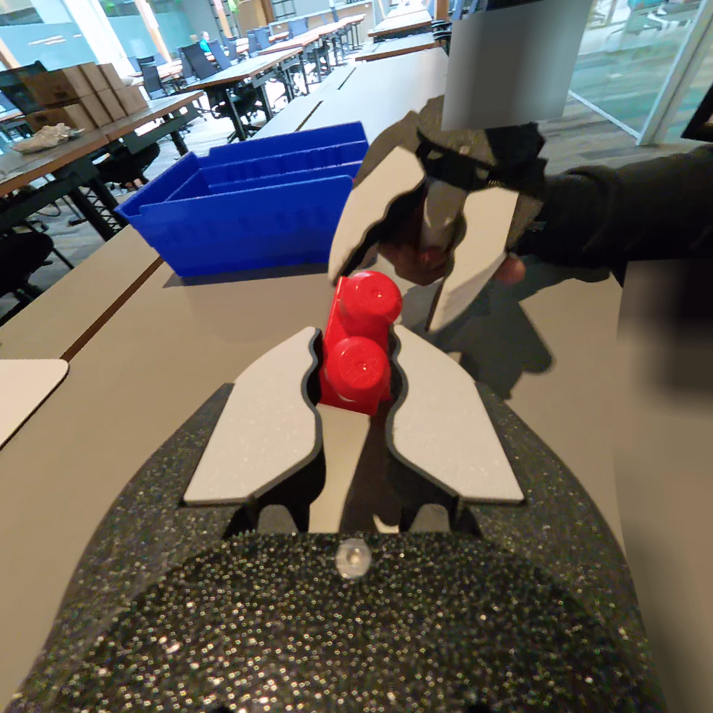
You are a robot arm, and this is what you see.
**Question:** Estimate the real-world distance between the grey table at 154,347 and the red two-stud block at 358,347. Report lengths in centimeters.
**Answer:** I'd say 31.6 centimeters.

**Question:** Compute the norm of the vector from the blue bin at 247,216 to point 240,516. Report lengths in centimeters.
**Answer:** They're about 35.7 centimeters apart.

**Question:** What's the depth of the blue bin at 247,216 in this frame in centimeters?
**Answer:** The depth is 34.3 centimeters.

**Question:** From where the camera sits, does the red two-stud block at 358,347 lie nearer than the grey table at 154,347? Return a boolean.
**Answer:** True

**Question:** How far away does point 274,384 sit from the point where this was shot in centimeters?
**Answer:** It's roughly 9.3 centimeters from the lens.

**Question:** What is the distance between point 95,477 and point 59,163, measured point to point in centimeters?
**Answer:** I get 196.6 centimeters.

